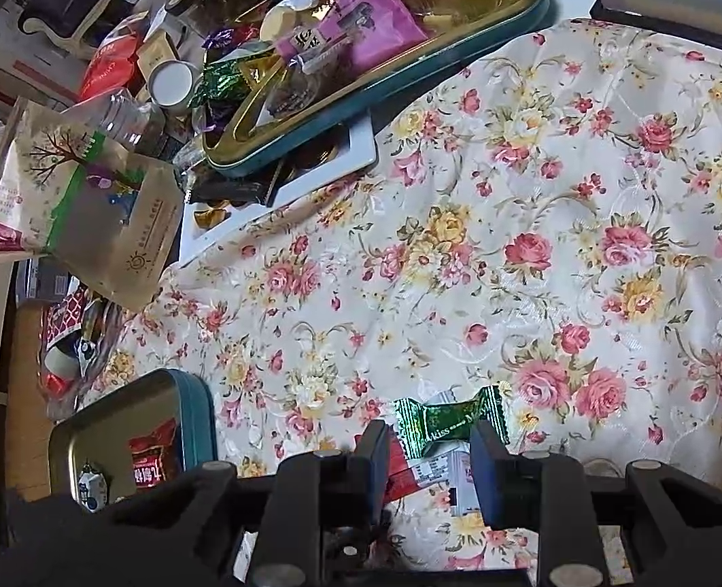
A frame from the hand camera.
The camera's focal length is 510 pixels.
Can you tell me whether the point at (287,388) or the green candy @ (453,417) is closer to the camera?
The green candy @ (453,417)

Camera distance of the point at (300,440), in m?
0.338 m

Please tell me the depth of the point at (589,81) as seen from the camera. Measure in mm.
278 mm

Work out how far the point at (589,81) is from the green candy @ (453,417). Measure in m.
0.222 m

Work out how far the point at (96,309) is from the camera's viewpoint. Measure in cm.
51.8 cm

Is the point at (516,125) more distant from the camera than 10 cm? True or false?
True

